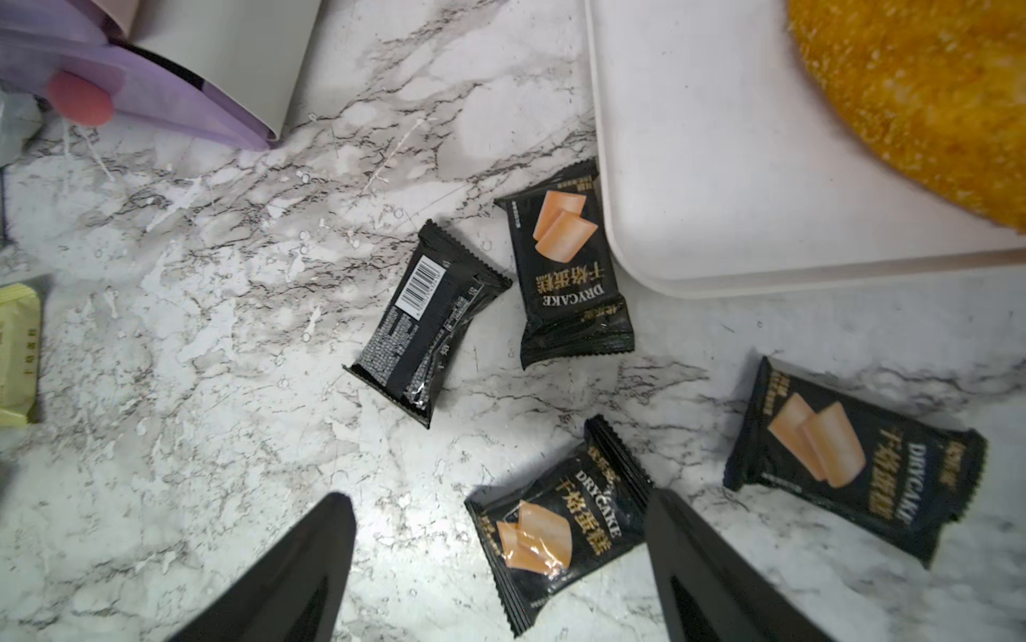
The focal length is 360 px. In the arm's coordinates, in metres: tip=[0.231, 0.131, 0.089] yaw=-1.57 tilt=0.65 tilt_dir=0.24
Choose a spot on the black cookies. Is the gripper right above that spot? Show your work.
Black cookies: pixel (438, 323)
Spot straight below the gripper: (531, 451)
Error right in the image ≈ -0.043 m
Error up in the image ≈ 0.058 m
Image right, in the arm's axes = (cos(yaw), sin(yaw)) = (cos(-1.57), sin(-1.57)) = (0.001, -1.000)
Image up, in the arm's axes = (-sin(yaw), cos(yaw)) = (1.000, 0.001)
Move = error right × image right + error up × image up = -0.043 × (0.001, -1.000) + 0.058 × (1.000, 0.001) = (0.058, 0.043) m
Target = tip + move = (0.231, 0.131) + (0.058, 0.043) = (0.289, 0.174) m
Distance to move = √(0.058² + 0.043²) = 0.072 m
Lined up (within 0.02 m)? 0.072 ≥ 0.02, so no
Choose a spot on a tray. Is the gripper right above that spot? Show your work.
Tray: pixel (693, 166)
Spot straight below the gripper: (531, 451)
Error right in the image ≈ 0.081 m
Error up in the image ≈ 0.129 m
Image right, in the arm's axes = (cos(yaw), sin(yaw)) = (cos(-1.57), sin(-1.57)) = (0.001, -1.000)
Image up, in the arm's axes = (-sin(yaw), cos(yaw)) = (1.000, 0.001)
Move = error right × image right + error up × image up = 0.081 × (0.001, -1.000) + 0.129 × (1.000, 0.001) = (0.129, -0.081) m
Target = tip + move = (0.231, 0.131) + (0.129, -0.081) = (0.360, 0.050) m
Distance to move = √(0.129² + (-0.081)²) = 0.152 m
Lined up (within 0.02 m)? 0.152 ≥ 0.02, so no
